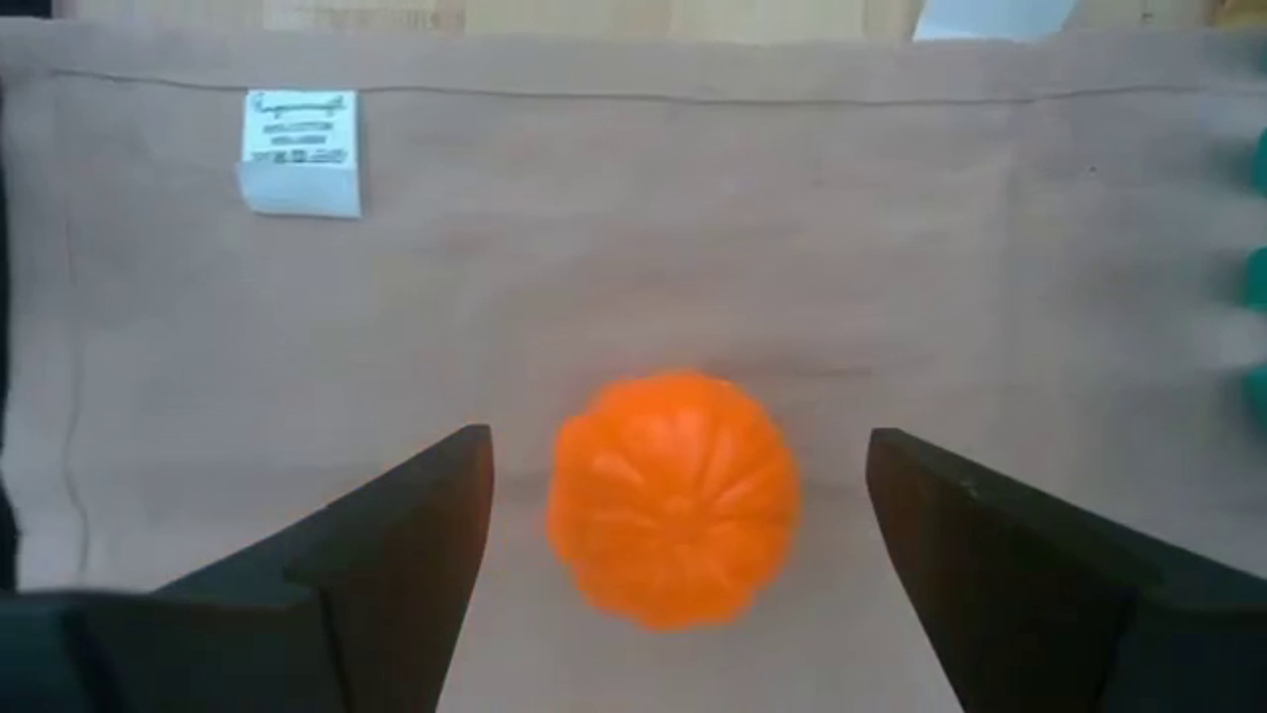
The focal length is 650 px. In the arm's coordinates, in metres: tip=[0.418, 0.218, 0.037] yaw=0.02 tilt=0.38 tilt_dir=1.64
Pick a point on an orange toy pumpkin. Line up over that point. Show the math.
Orange toy pumpkin: at (674, 494)
Where the gripper would land: (692, 461)
Error right in the picture ≈ -0.003 m
Error up in the picture ≈ -0.006 m
Picture right, in the arm's axes = (cos(yaw), sin(yaw)) = (cos(0.02), sin(0.02)) = (1.000, 0.020)
Picture up, in the arm's axes = (-sin(yaw), cos(yaw)) = (-0.020, 1.000)
Move = error right × picture right + error up × picture up = -0.003 × (1.000, 0.020) + (-0.006) × (-0.020, 1.000) = (-0.003, -0.006) m
New position = tip + move = (0.418, 0.218) + (-0.003, -0.006) = (0.415, 0.212) m
Length of the move = √((-0.003)² + (-0.006)²) = 0.007 m
Lined up already (within 0.02 m)? 0.007 < 0.02, so yes
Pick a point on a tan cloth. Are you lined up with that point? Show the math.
Tan cloth: at (592, 236)
Where the gripper would land: (692, 461)
Error right in the picture ≈ -0.020 m
Error up in the picture ≈ 0.047 m
Picture right, in the arm's axes = (cos(yaw), sin(yaw)) = (cos(0.02), sin(0.02)) = (1.000, 0.020)
Picture up, in the arm's axes = (-sin(yaw), cos(yaw)) = (-0.020, 1.000)
Move = error right × picture right + error up × picture up = -0.020 × (1.000, 0.020) + 0.047 × (-0.020, 1.000) = (-0.021, 0.047) m
New position = tip + move = (0.418, 0.218) + (-0.021, 0.047) = (0.397, 0.265) m
Length of the move = √((-0.021)² + 0.047²) = 0.051 m
Lined up (within 0.02 m)? 0.051 ≥ 0.02, so no
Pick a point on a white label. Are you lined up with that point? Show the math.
White label: at (299, 151)
Where the gripper would land: (692, 461)
Error right in the picture ≈ -0.086 m
Error up in the picture ≈ 0.065 m
Picture right, in the arm's axes = (cos(yaw), sin(yaw)) = (cos(0.02), sin(0.02)) = (1.000, 0.020)
Picture up, in the arm's axes = (-sin(yaw), cos(yaw)) = (-0.020, 1.000)
Move = error right × picture right + error up × picture up = -0.086 × (1.000, 0.020) + 0.065 × (-0.020, 1.000) = (-0.087, 0.063) m
New position = tip + move = (0.418, 0.218) + (-0.087, 0.063) = (0.331, 0.281) m
Length of the move = √((-0.087)² + 0.063²) = 0.107 m
Lined up (within 0.02 m)? 0.107 ≥ 0.02, so no
